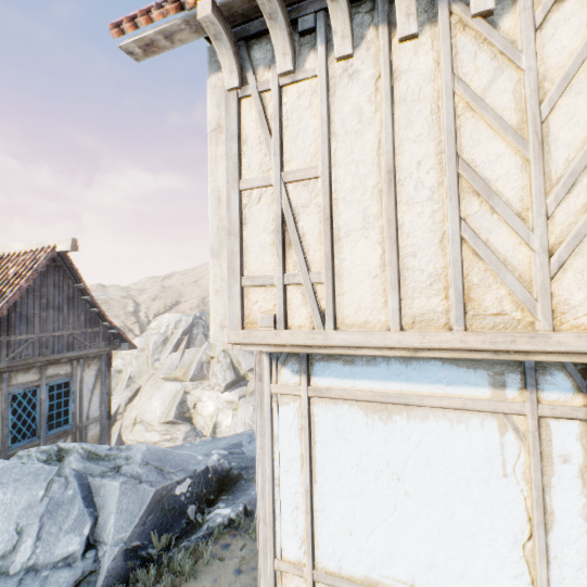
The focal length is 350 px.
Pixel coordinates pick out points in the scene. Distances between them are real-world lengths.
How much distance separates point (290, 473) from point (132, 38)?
4.69 meters

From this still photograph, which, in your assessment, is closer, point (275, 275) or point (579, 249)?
point (579, 249)

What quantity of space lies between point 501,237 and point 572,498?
7.01 ft

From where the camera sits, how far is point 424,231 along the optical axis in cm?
260

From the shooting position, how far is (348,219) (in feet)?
9.32

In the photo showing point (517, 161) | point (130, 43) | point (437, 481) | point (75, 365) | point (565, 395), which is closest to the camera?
point (517, 161)

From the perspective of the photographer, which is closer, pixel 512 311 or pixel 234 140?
pixel 512 311

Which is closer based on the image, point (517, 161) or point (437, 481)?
point (517, 161)

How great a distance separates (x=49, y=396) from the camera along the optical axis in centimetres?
921

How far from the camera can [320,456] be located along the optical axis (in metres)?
3.55

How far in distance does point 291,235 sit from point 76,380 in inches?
377

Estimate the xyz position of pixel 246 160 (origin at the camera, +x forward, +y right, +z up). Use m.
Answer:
(3.25, -0.43, 1.26)

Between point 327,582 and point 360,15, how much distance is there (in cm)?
518

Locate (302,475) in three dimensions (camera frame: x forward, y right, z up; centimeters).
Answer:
(363, 10, -187)

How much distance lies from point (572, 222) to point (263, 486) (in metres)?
3.69

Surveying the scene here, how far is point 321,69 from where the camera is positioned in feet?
9.54

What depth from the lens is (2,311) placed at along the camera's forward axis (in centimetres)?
780

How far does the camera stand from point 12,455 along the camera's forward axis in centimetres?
838

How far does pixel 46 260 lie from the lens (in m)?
8.70

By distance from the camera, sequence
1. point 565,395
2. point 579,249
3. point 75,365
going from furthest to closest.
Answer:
point 75,365 → point 565,395 → point 579,249

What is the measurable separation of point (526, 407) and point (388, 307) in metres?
1.40

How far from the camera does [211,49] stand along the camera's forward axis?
3.48 metres

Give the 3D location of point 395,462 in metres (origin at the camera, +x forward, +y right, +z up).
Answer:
(3.24, 0.95, -1.57)
